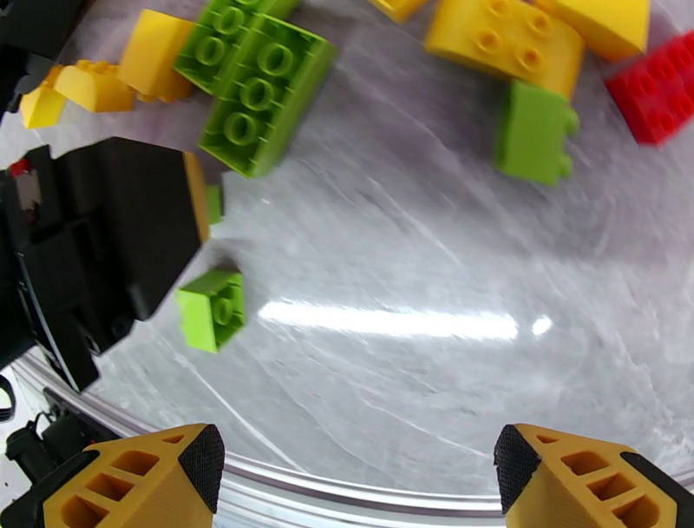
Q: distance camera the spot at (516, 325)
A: around 0.155 m
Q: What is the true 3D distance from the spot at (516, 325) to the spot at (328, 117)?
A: around 0.124 m
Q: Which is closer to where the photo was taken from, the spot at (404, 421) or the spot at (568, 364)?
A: the spot at (568, 364)
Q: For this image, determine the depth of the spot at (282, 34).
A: around 0.124 m
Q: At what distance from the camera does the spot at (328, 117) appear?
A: around 0.147 m
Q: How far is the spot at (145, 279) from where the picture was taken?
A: around 0.102 m
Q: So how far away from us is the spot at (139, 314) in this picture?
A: around 0.103 m
